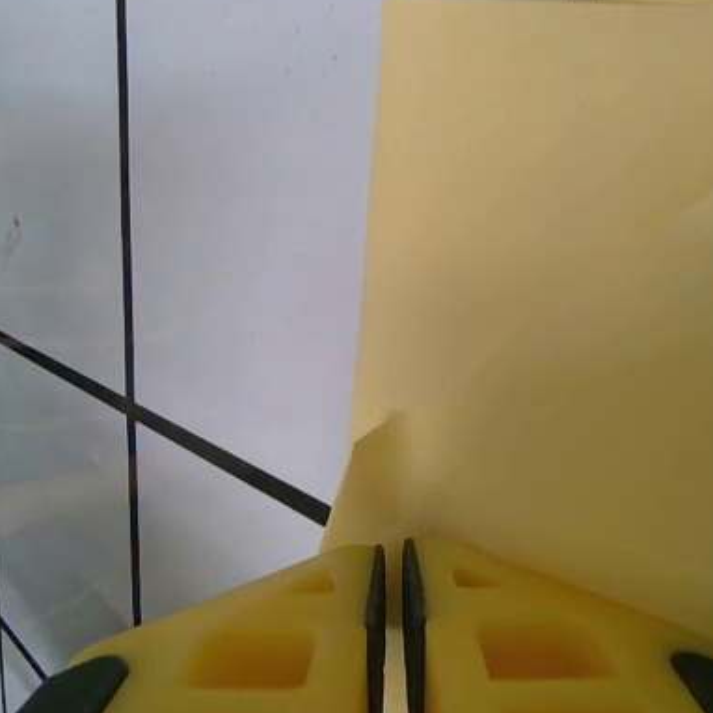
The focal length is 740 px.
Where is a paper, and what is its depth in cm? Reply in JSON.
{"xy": [669, 362], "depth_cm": 6.8}
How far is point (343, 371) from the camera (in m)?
0.106
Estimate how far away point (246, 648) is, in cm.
7.0
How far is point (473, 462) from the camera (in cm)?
8.5
